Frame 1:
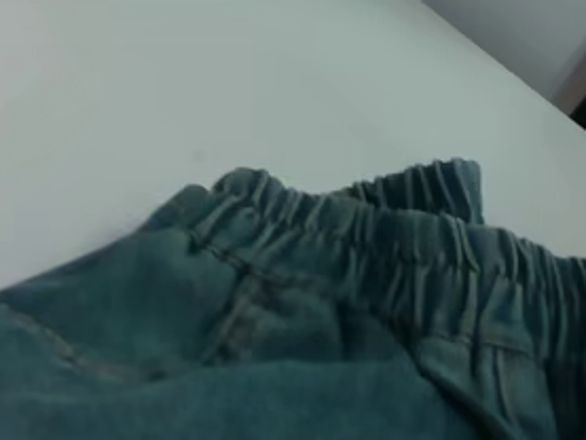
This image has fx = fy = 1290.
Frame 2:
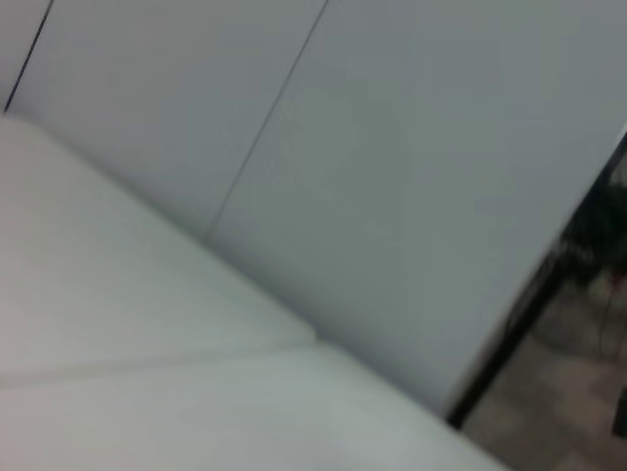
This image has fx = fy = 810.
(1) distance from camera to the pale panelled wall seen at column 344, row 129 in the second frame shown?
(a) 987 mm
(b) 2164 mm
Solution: a
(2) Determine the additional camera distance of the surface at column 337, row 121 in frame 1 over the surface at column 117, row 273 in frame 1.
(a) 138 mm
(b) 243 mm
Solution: b
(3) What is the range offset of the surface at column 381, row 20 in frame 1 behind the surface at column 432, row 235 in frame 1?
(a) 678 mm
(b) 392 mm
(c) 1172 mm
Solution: b
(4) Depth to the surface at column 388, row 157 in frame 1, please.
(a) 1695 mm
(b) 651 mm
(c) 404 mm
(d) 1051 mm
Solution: b
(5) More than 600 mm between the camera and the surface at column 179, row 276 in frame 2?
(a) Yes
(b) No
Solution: a
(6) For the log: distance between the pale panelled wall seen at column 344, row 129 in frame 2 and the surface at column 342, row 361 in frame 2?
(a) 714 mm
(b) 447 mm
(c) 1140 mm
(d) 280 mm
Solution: d
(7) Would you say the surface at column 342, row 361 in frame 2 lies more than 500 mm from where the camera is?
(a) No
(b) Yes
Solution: b
